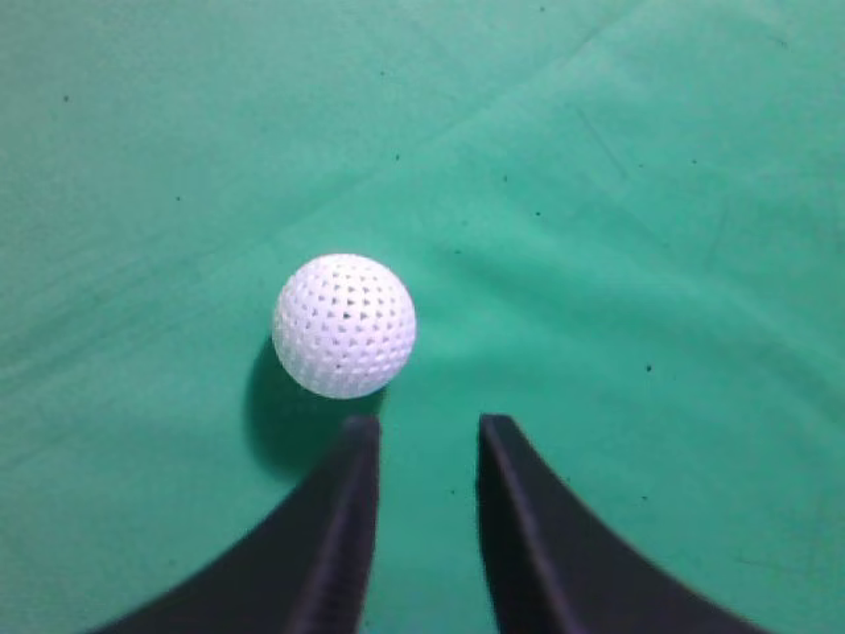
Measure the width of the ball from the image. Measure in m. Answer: Approximately 0.039 m
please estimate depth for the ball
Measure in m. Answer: Approximately 0.166 m
